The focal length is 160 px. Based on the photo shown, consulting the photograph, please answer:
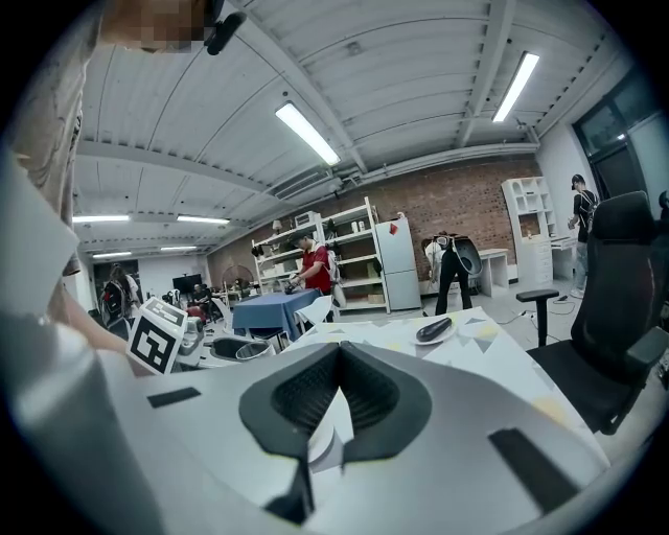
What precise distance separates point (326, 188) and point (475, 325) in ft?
10.987

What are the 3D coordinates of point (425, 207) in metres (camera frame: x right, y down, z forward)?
(1.653, -1.107, 2.710)

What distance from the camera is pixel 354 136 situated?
206.2 centimetres

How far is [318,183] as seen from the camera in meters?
2.858

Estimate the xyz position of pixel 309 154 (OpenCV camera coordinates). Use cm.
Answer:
(-49.1, -185.0, 229.4)

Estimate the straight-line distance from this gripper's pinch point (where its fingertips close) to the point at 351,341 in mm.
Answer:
475

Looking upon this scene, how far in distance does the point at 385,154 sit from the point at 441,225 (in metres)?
1.725

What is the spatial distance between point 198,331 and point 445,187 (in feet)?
11.839

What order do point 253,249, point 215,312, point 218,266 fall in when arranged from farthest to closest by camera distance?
point 218,266, point 215,312, point 253,249

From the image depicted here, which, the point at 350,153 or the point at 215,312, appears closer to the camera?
the point at 350,153

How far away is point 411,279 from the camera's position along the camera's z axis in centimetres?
239.7

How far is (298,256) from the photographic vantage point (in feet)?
11.668

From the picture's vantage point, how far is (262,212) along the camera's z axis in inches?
160.10

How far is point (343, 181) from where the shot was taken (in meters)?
2.903

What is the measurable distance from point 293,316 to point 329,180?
2593mm

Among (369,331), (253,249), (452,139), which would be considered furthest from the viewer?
(253,249)

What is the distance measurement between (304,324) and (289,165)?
2.631m

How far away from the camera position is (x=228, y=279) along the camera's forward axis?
4.836 metres

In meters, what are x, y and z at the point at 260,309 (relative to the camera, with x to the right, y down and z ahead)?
(-0.711, 0.404, 1.317)

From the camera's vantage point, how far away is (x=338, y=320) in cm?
271.9

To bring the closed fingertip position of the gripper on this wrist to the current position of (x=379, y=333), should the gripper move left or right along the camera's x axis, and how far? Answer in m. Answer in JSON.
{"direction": "right", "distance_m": 0.154}

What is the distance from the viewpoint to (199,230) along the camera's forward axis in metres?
3.826

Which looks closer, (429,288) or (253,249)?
(429,288)

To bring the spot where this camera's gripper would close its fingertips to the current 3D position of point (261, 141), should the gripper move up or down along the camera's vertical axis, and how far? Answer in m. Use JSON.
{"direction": "up", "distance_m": 1.789}

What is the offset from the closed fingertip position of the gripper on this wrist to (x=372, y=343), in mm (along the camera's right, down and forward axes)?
(116, 204, 378)

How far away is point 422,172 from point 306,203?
103.91 inches

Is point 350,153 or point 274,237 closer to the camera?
point 350,153
